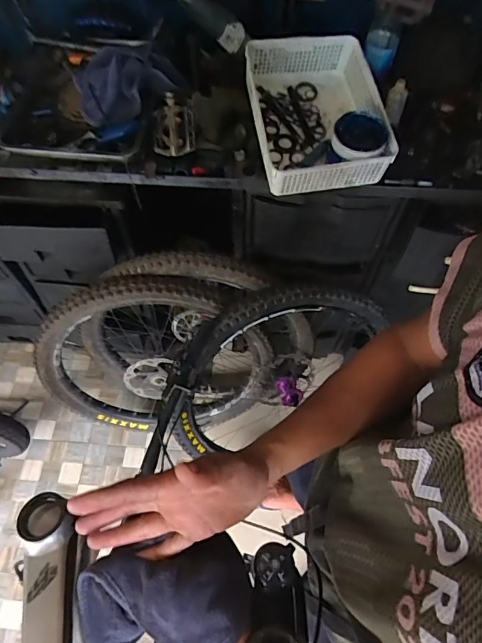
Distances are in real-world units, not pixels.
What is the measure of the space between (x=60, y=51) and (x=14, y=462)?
4.116 feet

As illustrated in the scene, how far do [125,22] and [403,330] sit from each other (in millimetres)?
1007

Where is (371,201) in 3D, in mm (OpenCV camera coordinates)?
(281, -258, 905)

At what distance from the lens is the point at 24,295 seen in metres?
1.356

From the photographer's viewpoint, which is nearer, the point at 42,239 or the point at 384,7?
the point at 384,7

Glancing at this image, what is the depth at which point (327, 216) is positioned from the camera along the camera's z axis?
3.172 ft

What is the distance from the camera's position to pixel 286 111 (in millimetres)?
924

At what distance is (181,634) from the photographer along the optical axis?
14.89 inches

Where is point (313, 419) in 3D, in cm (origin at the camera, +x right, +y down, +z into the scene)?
(7.4, 10.0, 43.0)

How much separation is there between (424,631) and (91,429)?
1.421 m

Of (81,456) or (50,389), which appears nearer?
(50,389)

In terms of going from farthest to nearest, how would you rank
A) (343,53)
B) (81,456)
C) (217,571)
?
(81,456) → (343,53) → (217,571)

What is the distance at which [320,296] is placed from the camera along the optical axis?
1034 millimetres

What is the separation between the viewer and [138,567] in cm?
38.9

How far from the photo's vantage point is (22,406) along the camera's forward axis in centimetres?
154.2

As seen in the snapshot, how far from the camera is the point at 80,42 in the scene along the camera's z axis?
1.013 meters

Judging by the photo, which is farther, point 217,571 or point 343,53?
point 343,53

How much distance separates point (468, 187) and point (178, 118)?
1.997 ft

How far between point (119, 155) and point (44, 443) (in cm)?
108.6

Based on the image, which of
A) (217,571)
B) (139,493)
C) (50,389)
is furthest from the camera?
(50,389)

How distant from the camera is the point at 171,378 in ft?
3.023

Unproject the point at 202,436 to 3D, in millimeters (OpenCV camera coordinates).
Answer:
(-112, 330, 1208)

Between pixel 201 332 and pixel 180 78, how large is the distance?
1.830ft
